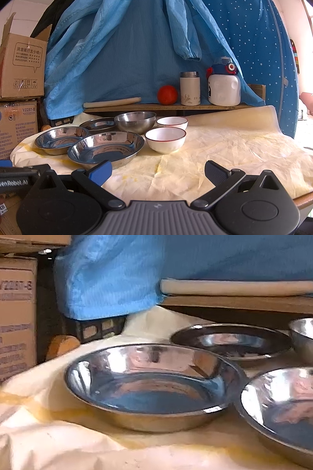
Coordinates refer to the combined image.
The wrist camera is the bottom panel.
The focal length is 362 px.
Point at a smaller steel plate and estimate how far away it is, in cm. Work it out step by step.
Position in the image: (231, 343)
Edges: (173, 334), (287, 351)
Size in the image = √((287 − 173)² + (351 − 334)²) = 115 px
Actual size ≈ 15.2 cm
Depth = focal length × actual size ÷ size in the image = 362 × 15.2 ÷ 115 = 47.8 cm
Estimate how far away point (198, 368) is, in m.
0.35
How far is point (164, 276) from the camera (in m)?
0.52
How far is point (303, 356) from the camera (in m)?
0.39
